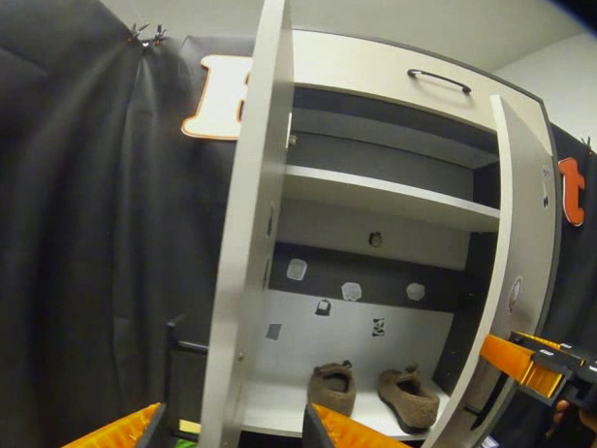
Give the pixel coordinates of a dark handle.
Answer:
(440,79)

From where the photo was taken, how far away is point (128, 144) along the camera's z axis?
0.669 metres

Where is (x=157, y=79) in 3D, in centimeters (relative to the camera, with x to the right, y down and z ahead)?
(-36.5, -48.9, 73.2)

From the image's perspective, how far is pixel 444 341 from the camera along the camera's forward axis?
2.215 ft

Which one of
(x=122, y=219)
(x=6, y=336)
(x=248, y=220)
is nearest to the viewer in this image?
(x=248, y=220)

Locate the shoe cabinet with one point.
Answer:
[386,202]

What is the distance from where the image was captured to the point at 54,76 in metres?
0.384

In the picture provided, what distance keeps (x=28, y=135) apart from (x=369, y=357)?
880mm

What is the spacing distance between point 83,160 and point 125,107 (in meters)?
0.236

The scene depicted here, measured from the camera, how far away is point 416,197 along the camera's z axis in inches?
17.50

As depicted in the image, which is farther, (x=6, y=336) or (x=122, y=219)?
(x=122, y=219)

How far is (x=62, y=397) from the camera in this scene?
394 millimetres

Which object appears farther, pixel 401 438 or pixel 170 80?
pixel 170 80

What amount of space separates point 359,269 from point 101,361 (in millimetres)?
654

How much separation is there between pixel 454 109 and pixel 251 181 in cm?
44.2

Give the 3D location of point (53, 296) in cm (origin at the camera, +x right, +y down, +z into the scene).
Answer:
(-44.5, 13.5, 42.3)

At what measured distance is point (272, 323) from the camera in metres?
0.670

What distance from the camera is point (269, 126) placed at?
0.566 ft

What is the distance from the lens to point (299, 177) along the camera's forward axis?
45.0 centimetres
